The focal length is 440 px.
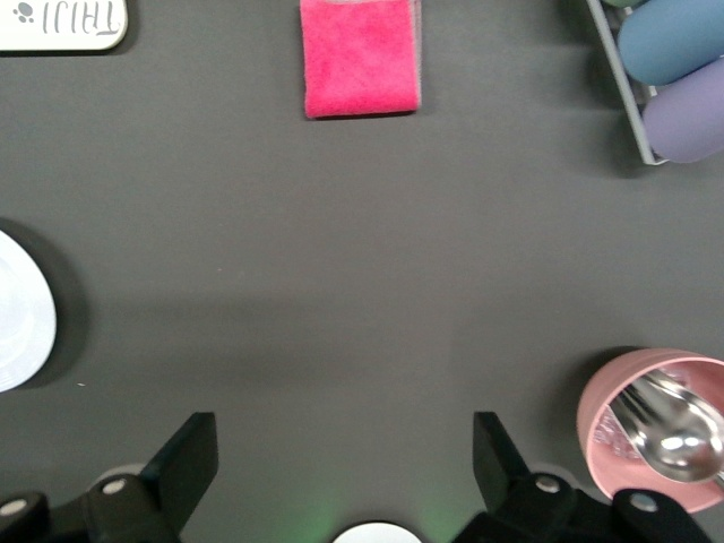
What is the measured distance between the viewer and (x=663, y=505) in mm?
94

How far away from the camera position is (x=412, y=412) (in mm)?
557

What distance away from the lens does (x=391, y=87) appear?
44.7 cm

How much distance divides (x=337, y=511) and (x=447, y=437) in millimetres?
185

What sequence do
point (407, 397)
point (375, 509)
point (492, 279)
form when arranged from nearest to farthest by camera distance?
point (492, 279), point (407, 397), point (375, 509)

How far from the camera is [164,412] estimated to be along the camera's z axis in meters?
0.561

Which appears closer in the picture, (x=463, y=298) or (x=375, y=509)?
(x=463, y=298)

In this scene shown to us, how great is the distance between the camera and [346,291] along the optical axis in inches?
20.46

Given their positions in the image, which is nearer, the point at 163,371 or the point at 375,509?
the point at 163,371

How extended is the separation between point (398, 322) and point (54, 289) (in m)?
0.416

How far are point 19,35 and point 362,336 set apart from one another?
486 millimetres

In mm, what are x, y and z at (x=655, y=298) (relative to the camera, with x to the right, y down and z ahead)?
(346, 30, 519)

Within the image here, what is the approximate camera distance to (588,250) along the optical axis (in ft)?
1.661

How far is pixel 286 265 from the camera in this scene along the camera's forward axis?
20.16 inches

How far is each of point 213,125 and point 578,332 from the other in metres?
0.487

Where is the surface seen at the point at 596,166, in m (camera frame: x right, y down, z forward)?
(0.256, -0.118, 0.483)

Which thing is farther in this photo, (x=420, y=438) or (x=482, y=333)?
(x=420, y=438)

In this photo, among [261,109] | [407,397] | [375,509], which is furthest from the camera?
[375,509]

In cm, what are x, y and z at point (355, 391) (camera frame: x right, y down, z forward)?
(-1.3, 15.0, 55.1)

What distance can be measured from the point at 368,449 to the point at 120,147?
46.9 centimetres

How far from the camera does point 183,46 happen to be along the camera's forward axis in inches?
17.88

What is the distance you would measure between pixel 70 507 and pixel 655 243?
0.577m

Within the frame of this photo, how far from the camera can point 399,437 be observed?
1.856 ft
